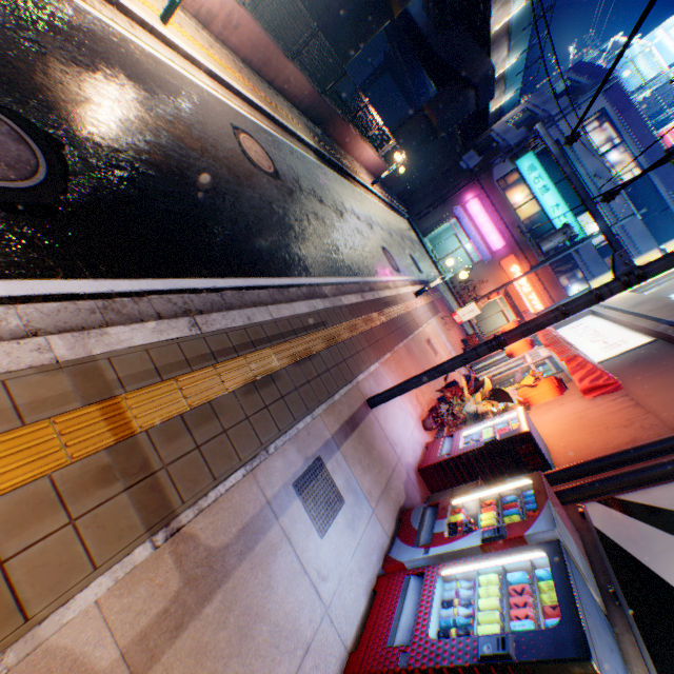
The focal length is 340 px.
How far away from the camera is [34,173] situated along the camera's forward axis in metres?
3.28

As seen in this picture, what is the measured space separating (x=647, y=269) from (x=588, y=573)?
3.59 metres

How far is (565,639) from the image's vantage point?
233 centimetres

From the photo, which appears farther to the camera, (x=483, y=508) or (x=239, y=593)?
(x=483, y=508)

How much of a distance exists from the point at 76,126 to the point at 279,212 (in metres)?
4.05

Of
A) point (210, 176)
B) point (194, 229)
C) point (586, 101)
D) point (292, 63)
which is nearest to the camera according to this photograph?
point (194, 229)

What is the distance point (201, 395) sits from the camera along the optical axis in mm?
3309

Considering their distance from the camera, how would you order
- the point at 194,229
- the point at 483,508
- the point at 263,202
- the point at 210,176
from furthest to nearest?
the point at 263,202, the point at 210,176, the point at 194,229, the point at 483,508

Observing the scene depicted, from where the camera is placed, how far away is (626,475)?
418 centimetres

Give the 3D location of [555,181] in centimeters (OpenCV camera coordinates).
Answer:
(1651, -1174, 2547)

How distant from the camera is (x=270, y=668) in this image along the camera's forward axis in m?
2.60

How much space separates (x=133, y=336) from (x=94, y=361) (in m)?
0.43

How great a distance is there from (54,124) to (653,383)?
1072 cm

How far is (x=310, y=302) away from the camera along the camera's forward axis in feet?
20.2

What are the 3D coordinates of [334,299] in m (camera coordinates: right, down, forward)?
(-0.06, -0.79, 7.12)

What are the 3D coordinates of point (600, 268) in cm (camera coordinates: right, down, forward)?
(1934, -506, 2470)

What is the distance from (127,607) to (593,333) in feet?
46.5

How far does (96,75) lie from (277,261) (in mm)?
3607

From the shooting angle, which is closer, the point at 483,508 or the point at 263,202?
the point at 483,508

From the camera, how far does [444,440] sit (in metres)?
6.80

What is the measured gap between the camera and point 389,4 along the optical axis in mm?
13086

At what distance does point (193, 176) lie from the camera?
5.50 m
